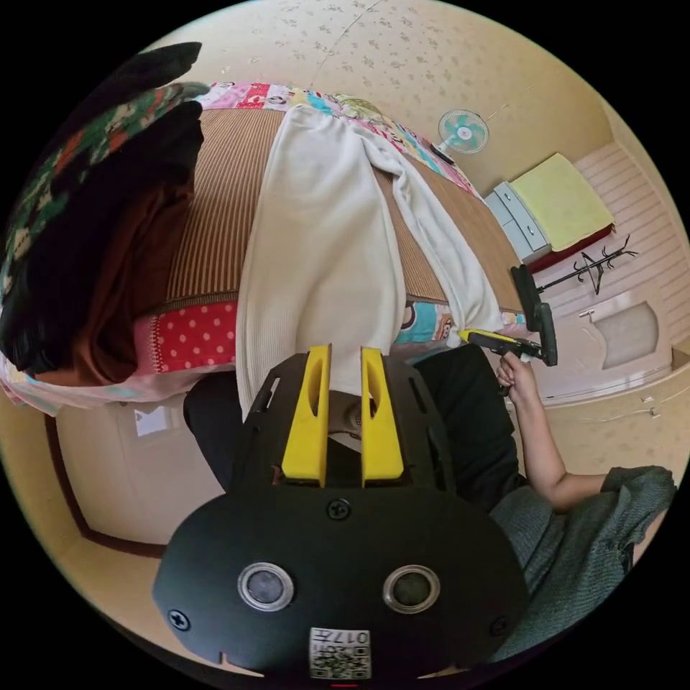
**Question:** distance the spot at pixel (195, 362) and the spot at pixel (503, 320)
A: 467 mm B: 996 mm
**Answer:** B

**Question:** What distance separates the spot at pixel (195, 362) from the camera?
A: 168 mm B: 252 mm
**Answer:** B

**Question:** Tell me which of the spot at pixel (333, 307) and the spot at pixel (477, 377) is more distant from the lens.
A: the spot at pixel (333, 307) B: the spot at pixel (477, 377)
**Answer:** B

**Question:** Is the spot at pixel (286, 245) farther from the camera than the spot at pixel (480, 352), or is it the other way around?
A: the spot at pixel (480, 352) B: the spot at pixel (286, 245)
**Answer:** A

**Question:** Give me the range from the camera to the spot at pixel (503, 320).
A: 1463 mm B: 157 mm C: 330 mm D: 695 mm
**Answer:** D

**Question:** What's the distance between the spot at pixel (333, 307) and the spot at pixel (286, 245)?
A: 75 mm B: 133 mm C: 238 mm
**Answer:** B

**Question:** what depth is the spot at pixel (469, 280) at
A: 289 mm B: 534 mm
**Answer:** B

